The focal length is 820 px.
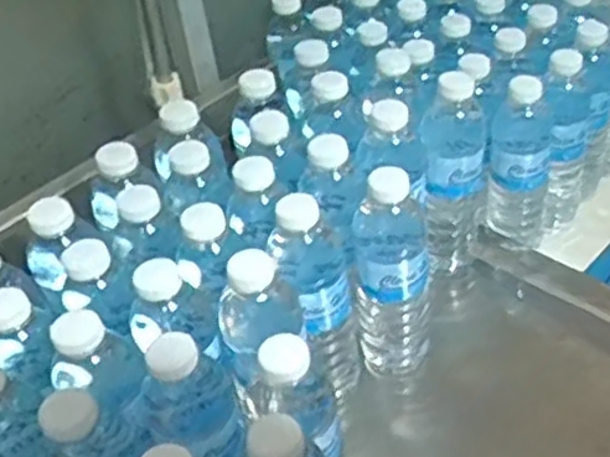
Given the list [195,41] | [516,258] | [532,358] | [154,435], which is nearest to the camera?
[154,435]

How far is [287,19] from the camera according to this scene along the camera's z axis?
93.4 centimetres

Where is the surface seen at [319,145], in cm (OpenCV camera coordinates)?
(1.2, -6.4, 64.2)

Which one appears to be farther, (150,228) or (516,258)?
(516,258)

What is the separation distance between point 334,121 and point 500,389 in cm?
27.9

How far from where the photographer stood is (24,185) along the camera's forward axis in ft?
2.96

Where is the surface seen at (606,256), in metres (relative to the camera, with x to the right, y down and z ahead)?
(0.361, 0.034, 0.949)

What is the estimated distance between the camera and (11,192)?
894 mm

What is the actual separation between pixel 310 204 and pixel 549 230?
38.3 cm

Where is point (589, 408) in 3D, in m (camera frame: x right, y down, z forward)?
(0.245, 0.155, 0.678)

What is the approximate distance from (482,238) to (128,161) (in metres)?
0.37

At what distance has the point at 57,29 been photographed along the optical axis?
0.89 m

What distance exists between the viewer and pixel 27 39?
884 mm

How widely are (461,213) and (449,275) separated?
71mm

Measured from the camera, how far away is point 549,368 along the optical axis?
714mm

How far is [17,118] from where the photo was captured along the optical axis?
2.927 ft

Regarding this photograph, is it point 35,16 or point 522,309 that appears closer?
point 522,309

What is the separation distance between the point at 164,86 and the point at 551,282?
16.07 inches

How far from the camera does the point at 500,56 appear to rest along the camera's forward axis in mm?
830

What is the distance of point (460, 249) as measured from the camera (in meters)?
0.80

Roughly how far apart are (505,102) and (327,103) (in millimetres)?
180

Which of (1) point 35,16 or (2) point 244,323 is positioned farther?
(1) point 35,16

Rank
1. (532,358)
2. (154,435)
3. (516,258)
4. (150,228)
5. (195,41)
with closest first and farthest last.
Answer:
1. (154,435)
2. (150,228)
3. (532,358)
4. (516,258)
5. (195,41)
